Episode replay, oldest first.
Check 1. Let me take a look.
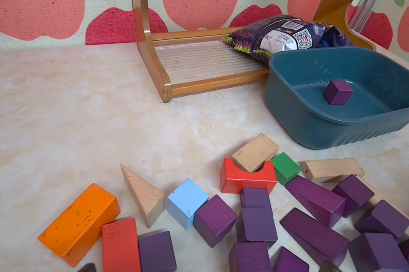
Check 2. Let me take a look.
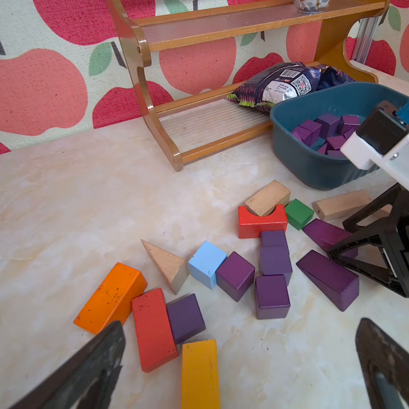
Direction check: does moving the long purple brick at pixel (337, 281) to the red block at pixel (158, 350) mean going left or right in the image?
left
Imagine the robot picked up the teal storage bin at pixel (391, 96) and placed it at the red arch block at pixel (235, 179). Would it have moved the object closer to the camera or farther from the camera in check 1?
closer
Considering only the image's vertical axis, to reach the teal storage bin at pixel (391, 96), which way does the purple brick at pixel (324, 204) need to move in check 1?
up
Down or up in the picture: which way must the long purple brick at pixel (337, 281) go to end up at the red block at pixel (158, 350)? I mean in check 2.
down
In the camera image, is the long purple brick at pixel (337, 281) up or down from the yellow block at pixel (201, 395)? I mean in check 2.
up
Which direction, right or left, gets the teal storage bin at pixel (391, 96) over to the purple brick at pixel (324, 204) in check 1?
left
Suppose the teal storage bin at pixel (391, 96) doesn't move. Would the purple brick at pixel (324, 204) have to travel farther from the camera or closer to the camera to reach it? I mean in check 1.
farther
